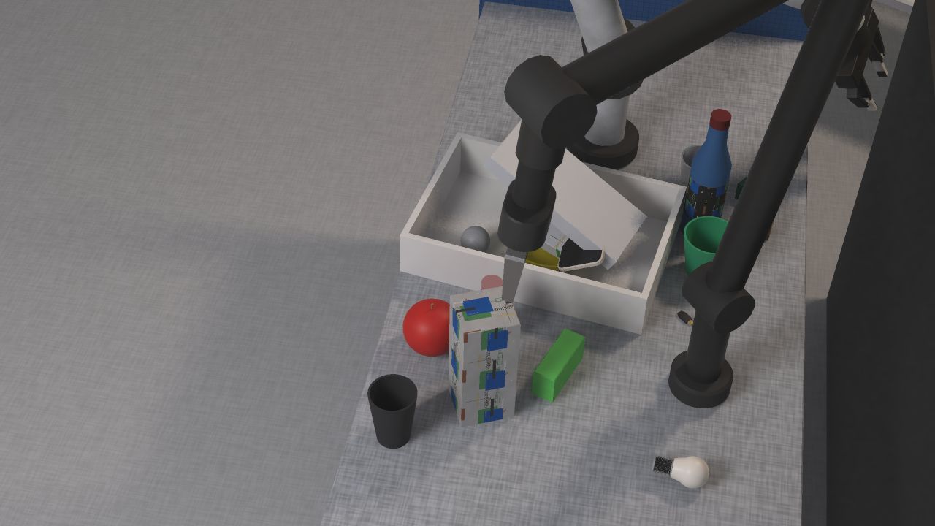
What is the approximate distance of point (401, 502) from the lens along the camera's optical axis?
181.7cm

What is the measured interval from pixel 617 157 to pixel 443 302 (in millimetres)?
475

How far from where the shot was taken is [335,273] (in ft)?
10.042

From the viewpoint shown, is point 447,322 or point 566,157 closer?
point 447,322

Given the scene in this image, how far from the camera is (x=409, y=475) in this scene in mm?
1847

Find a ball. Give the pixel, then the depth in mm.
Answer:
(475, 239), 2113 mm

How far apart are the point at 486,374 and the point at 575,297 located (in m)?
0.253

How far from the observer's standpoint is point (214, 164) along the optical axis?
10.873 ft

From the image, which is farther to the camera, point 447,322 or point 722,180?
point 722,180

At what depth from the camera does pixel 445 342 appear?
6.418ft

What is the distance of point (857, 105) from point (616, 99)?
0.387 m

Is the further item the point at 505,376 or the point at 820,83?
the point at 505,376

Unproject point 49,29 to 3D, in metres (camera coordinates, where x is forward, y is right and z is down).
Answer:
(3.687, -1.114, -0.621)

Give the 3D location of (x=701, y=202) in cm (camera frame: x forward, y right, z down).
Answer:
(212.6, 35.9, -9.3)

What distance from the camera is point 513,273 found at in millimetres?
1535

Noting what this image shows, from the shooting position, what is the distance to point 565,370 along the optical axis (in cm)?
194.0

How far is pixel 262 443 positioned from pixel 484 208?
31.24 inches

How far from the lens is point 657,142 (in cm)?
235.6

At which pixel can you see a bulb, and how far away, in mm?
(684, 470), 1821 mm
